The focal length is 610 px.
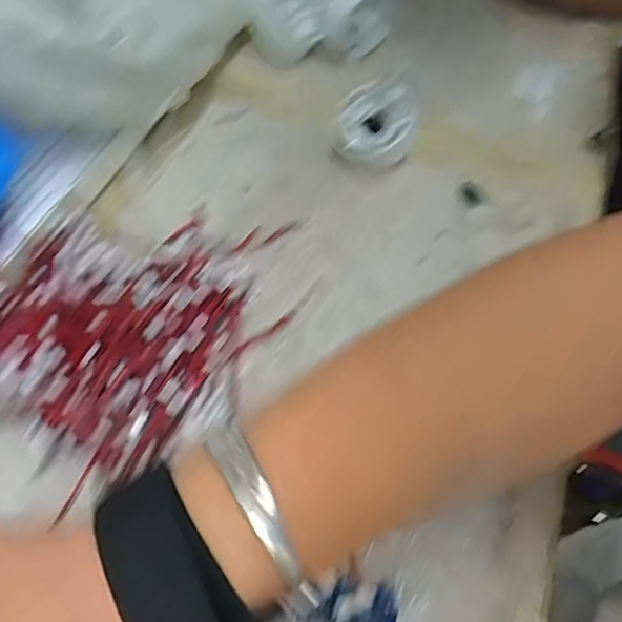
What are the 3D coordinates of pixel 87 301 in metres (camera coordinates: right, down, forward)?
(-0.122, -0.005, 0.334)

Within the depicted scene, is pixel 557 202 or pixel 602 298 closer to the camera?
pixel 602 298

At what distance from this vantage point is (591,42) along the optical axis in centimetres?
55.7

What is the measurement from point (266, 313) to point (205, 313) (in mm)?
38

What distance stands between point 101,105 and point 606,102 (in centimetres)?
40.6

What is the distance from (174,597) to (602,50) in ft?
1.970

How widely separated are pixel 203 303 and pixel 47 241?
9.5cm

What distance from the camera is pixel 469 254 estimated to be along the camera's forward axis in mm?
405

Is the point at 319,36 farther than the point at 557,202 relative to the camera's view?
Yes

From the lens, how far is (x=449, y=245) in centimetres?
40.9

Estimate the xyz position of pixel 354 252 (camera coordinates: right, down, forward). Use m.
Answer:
(0.028, -0.038, 0.398)

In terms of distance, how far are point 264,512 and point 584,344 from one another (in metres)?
0.121

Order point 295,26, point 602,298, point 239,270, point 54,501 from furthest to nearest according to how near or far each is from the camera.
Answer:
point 295,26 > point 239,270 > point 54,501 > point 602,298

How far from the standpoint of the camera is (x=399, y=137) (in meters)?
0.423

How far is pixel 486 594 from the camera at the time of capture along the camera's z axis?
10.95 inches

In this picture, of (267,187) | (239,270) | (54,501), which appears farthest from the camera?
(267,187)

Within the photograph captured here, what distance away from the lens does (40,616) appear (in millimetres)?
164

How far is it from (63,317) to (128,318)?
3.4cm

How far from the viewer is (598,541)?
403mm

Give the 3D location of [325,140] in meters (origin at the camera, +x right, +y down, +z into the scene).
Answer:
(0.010, -0.123, 0.439)

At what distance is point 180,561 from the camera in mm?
155

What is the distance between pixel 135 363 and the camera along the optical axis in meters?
0.326

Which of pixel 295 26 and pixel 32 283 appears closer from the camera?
pixel 32 283
